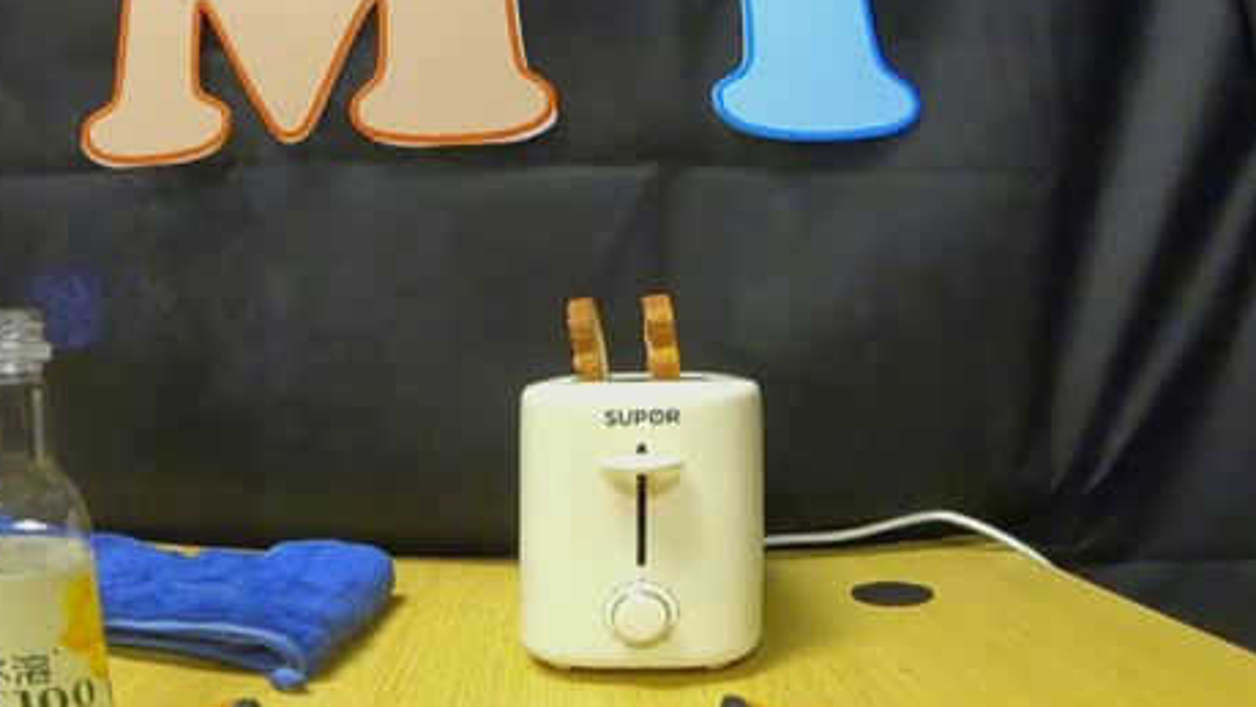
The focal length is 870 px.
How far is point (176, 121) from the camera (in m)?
0.631
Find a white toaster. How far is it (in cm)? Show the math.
Location: (632, 446)
Opposite edges: (520, 520), (763, 520)
Size in the image = 763 - 520 = 243 px
Physical size ≈ 12.2 cm
Depth = focal length * physical size / size in the image = 870 * 12.2 / 243 = 43.7 cm
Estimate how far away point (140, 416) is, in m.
0.668
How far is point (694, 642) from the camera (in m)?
0.405
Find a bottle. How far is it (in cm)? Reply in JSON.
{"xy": [1, 528], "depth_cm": 23.8}
